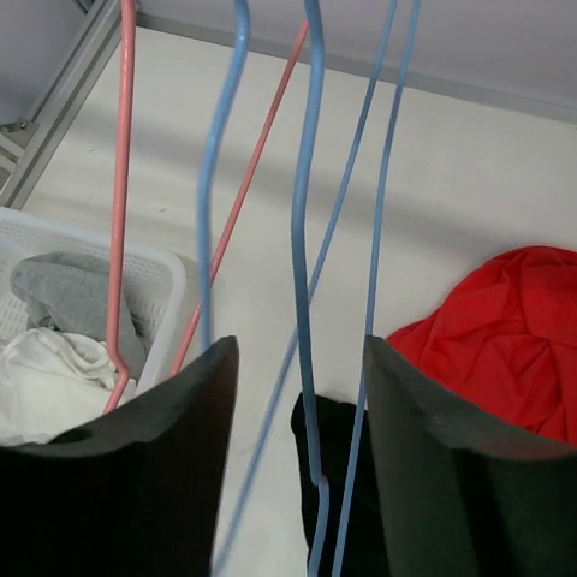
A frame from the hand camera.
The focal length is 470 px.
**To put the red garment at (564, 345) dead centre, is aiming the camera a bit more to the right the correct fix?**
yes

**Seen through the front of a slide of this image, which side holds the red garment at (564, 345), left or right?**
right

